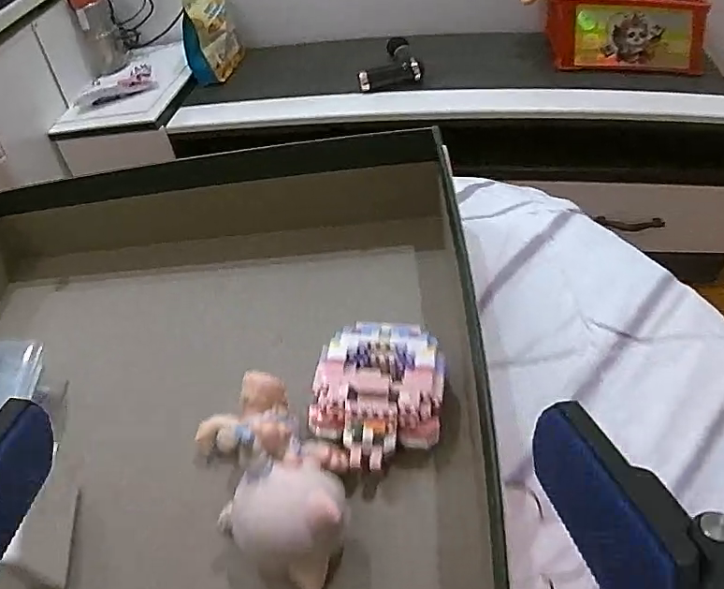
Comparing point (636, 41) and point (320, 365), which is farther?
point (636, 41)

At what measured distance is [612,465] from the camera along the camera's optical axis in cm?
8.7

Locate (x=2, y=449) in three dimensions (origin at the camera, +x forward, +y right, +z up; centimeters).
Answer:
(8.1, -5.9, -2.8)

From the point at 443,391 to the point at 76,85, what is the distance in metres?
1.287

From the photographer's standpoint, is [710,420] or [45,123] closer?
[710,420]

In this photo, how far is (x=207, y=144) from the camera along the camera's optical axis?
1.095m

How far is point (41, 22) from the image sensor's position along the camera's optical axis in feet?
3.371

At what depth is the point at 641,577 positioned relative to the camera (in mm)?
71

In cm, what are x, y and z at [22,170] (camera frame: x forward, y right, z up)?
(103.9, -70.6, 25.1)

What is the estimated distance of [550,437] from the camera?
0.106 metres

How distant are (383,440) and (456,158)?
2.963 feet

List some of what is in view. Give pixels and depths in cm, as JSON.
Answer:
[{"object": "grey tray", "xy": [152, 211], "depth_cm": 30.2}, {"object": "round striped-cloth desk", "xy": [629, 351], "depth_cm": 23.3}]

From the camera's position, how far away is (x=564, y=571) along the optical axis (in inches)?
6.99

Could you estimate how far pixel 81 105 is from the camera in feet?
3.737

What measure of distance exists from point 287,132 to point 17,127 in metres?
0.575

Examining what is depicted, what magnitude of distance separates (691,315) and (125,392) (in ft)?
0.878

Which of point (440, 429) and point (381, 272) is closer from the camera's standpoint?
point (440, 429)

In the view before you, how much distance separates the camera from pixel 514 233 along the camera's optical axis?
0.292m
